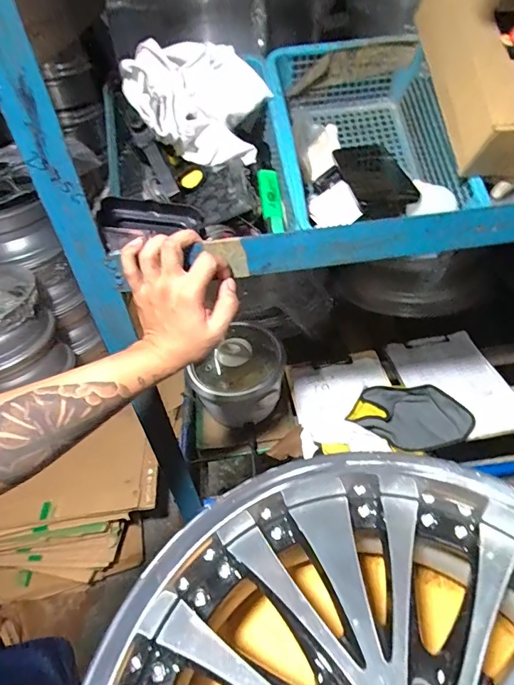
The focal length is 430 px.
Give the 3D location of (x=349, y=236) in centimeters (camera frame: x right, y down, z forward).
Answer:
(10.1, -11.6, 46.7)

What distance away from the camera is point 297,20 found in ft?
2.88

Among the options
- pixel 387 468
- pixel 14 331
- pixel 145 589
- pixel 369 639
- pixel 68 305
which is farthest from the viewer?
pixel 68 305

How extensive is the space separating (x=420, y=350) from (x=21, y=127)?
982 millimetres

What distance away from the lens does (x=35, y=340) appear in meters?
1.52

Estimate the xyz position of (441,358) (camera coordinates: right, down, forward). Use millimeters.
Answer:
(462, 40, 1076)

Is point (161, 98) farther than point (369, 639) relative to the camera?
Yes

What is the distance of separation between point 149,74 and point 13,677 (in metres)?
0.69

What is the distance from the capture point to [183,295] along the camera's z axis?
441 millimetres

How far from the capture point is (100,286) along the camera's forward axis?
502 millimetres

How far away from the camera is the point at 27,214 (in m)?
1.64

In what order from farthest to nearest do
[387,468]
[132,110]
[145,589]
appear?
[132,110] → [387,468] → [145,589]

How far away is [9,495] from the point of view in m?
1.35

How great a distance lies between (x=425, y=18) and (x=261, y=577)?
69.5 cm

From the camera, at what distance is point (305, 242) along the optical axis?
1.549 ft

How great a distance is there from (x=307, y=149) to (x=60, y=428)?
505 millimetres

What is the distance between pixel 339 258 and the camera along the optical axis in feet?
1.60

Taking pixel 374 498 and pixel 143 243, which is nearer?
pixel 143 243

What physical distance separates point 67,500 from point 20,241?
105.2 cm

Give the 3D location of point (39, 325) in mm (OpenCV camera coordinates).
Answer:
(-761, -61, 1500)

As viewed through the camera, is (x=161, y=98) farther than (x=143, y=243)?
Yes

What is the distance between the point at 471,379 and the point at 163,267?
83.9 centimetres

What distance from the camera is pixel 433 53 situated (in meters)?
0.54
